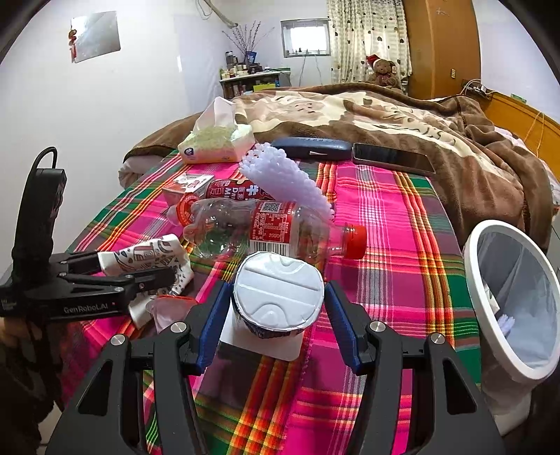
**Question:** Is the white yogurt cup seen at (278, 298) located more distant from the camera compared to the surface at (134, 180)?
a) No
b) Yes
**Answer:** a

**Question:** Give the depth of the phone seen at (392, 159) relative to the camera.
a) 32 cm
b) 10 cm
c) 18 cm
d) 60 cm
**Answer:** a

**Question:** In terms of depth, which comes first from the camera: the surface at (131, 167) or the surface at (121, 111)?
a) the surface at (131, 167)
b) the surface at (121, 111)
**Answer:** a

**Question:** What is the depth value of the surface at (410, 339)?
a) 13 cm
b) 7 cm
**Answer:** b

**Question:** Report the depth value at the surface at (148, 160).
a) 36 cm
b) 62 cm
**Answer:** b

**Question:** Could you check which is nearer to the camera, the surface at (351, 96) or the surface at (222, 137)?
a) the surface at (222, 137)
b) the surface at (351, 96)
**Answer:** a

**Question:** Can you measure the white yogurt cup seen at (278, 298) to the surface at (222, 137)?
a) 16 cm
b) 3 cm
c) 7 cm
d) 35 cm
**Answer:** d

